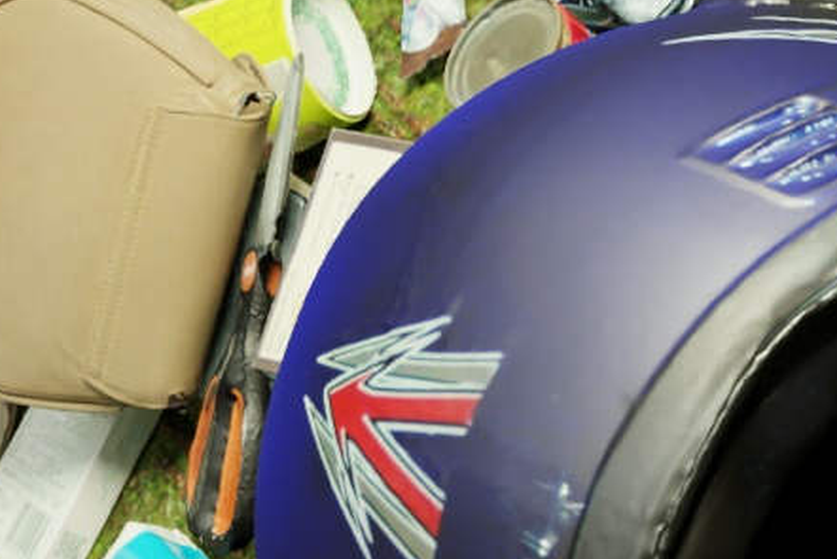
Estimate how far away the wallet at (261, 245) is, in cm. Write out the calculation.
Edges: (294, 158), (213, 386)
Real size ≈ 11.7 cm
Size in pixels = √((294 − 213)² + (386 − 158)²) = 242 px
Focal length ≈ 1740 px
Distance from the camera = focal length × real size / size in pixels = 1740 × 11.7 / 242 = 84.1 cm
